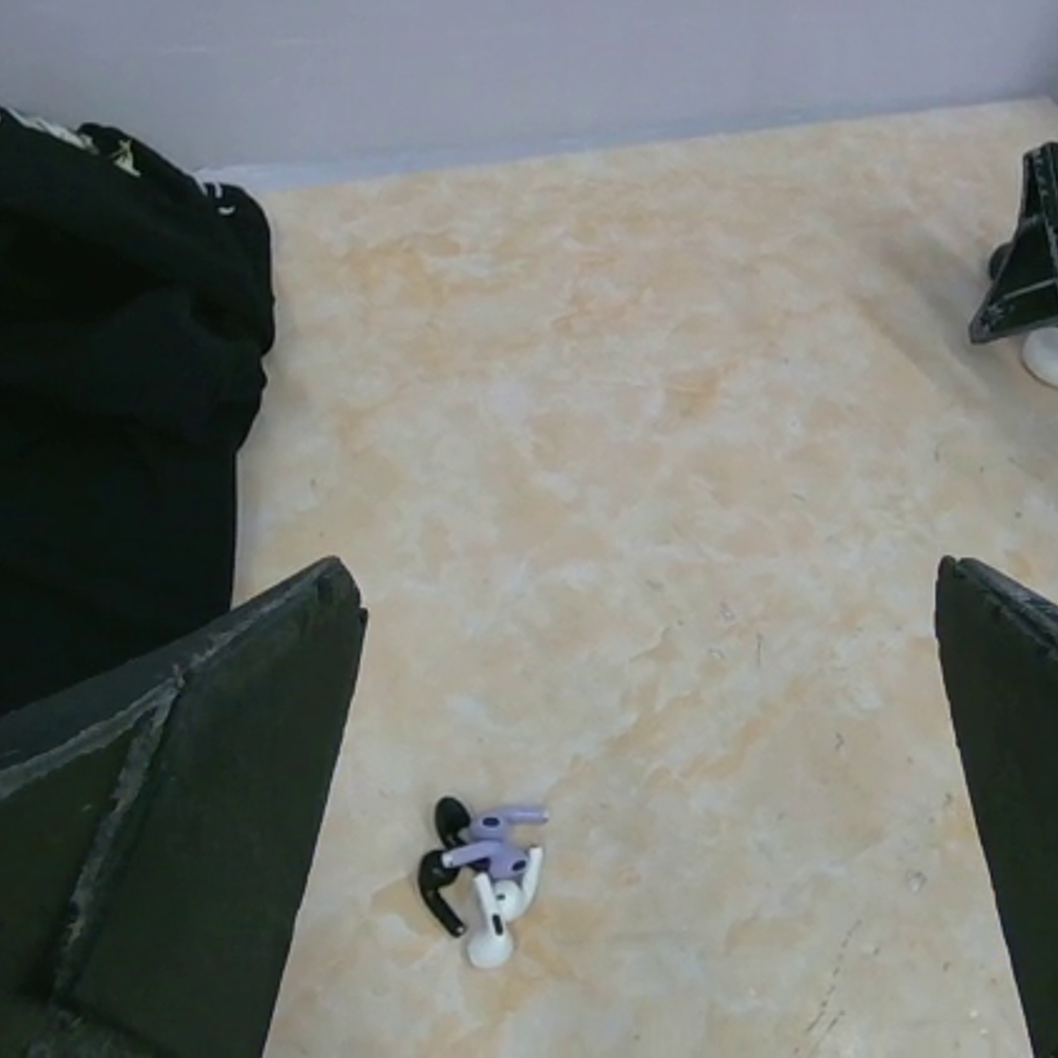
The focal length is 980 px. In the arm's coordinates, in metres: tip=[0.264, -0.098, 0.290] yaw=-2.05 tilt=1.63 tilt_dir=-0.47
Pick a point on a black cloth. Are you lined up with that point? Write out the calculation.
Black cloth: at (56, 313)
Spot straight below the gripper: (544, 1040)
Error right in the image ~ -0.256 m
Error up in the image ~ 0.270 m
Image right, in the arm's axes = (cos(yaw), sin(yaw)) = (cos(-2.05), sin(-2.05)) = (-0.461, -0.887)
Image up, in the arm's axes = (-sin(yaw), cos(yaw)) = (0.887, -0.461)
Move = error right * image right + error up * image up = -0.256 * (-0.461, -0.887) + 0.270 * (0.887, -0.461) = (0.358, 0.103) m
Target = tip + move = (0.264, -0.098) + (0.358, 0.103) = (0.622, 0.005) m
Length of the move = sqrt(0.358**2 + 0.103**2) = 0.373 m
Lined up (within 0.02 m)? 0.373 >= 0.02, so no
